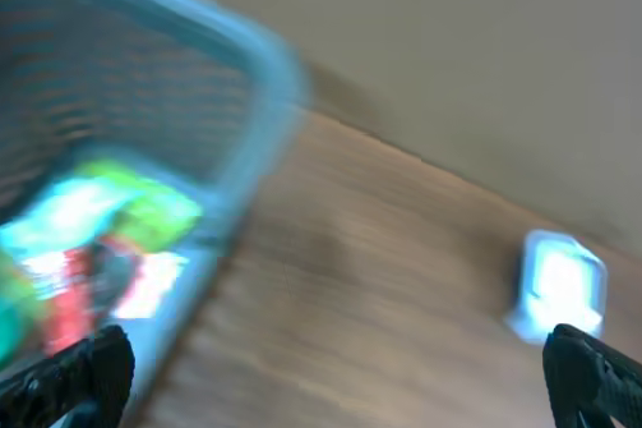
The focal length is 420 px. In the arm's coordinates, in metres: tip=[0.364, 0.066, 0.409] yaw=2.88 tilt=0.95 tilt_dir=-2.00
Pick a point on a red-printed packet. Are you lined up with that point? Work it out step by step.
Red-printed packet: pixel (83, 284)
Going straight down, the gripper lands at: (253, 399)
Error right in the picture ≈ -0.186 m
Error up in the picture ≈ 0.103 m
Picture right, in the arm's axes = (cos(yaw), sin(yaw)) = (cos(2.88), sin(2.88)) = (-0.966, 0.259)
Picture up, in the arm's axes = (-sin(yaw), cos(yaw)) = (-0.259, -0.966)
Move = error right · picture right + error up · picture up = -0.186 · (-0.966, 0.259) + 0.103 · (-0.259, -0.966) = (0.153, -0.148) m
Goal = tip + move = (0.364, 0.066) + (0.153, -0.148) = (0.517, -0.082) m
Distance to move = √(0.153² + (-0.148)²) = 0.213 m
Lined up (within 0.02 m)? 0.213 ≥ 0.02, so no
